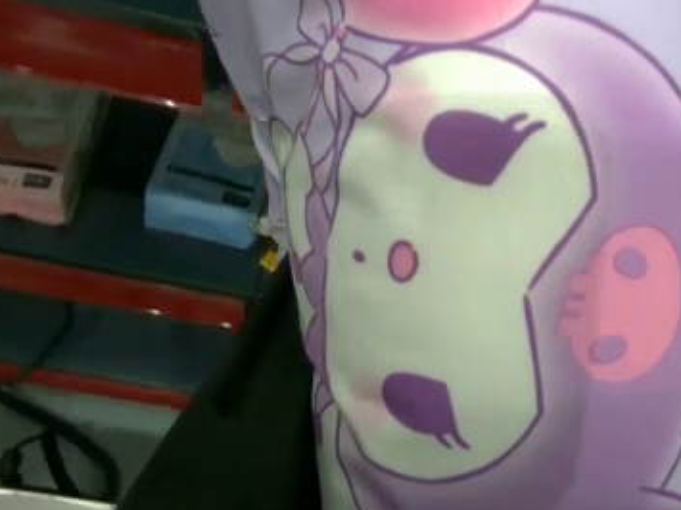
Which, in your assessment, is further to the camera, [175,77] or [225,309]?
[225,309]

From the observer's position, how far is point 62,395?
1.15 metres

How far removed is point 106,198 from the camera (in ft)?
2.45

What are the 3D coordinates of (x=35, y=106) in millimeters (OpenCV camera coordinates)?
(-332, -165, 757)

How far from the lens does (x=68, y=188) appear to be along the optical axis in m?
0.72

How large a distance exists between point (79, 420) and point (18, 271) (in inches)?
19.62

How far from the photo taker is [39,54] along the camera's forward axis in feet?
1.13

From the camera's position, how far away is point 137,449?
3.666 feet

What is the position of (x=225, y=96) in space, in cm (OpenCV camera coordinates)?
(-6.0, -8.5, 35.1)

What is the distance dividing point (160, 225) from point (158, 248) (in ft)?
0.08

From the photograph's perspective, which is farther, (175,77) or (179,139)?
(179,139)

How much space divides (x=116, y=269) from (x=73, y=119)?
0.18 meters

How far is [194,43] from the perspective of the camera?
32.8cm

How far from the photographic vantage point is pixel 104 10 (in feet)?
1.08

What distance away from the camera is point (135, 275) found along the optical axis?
72.2cm

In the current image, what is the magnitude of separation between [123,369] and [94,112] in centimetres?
48.2

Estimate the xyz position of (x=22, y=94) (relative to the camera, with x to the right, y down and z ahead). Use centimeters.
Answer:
(-34.9, -17.9, 76.4)

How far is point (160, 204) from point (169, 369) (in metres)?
0.45

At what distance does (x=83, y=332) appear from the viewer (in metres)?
1.10

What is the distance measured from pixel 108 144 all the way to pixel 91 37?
454mm
